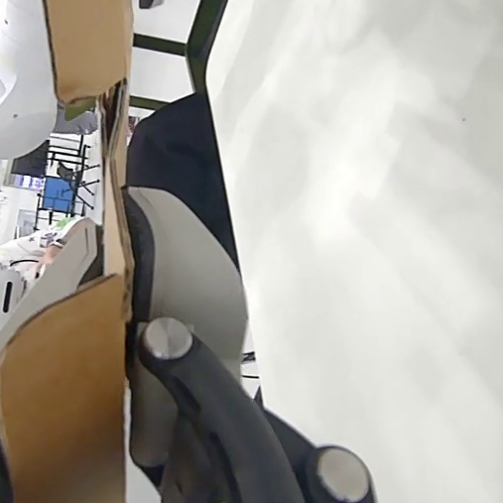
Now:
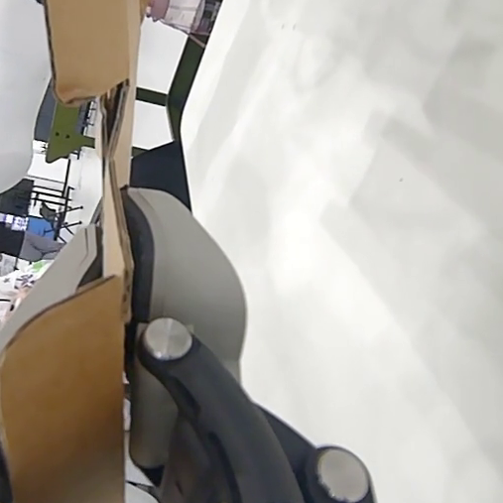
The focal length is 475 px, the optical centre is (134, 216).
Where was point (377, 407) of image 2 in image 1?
[436, 358]
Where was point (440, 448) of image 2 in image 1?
out of view
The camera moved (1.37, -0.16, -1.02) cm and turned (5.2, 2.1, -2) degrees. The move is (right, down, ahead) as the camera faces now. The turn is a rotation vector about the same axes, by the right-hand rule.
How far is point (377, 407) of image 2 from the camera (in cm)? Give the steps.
In image 1: (436, 358)
Lens distortion: too large to triangulate
Estimated depth ≈ 22.5 cm
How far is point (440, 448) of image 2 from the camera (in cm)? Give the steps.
In image 1: out of view, so can't triangulate
Estimated depth ≈ 18.5 cm
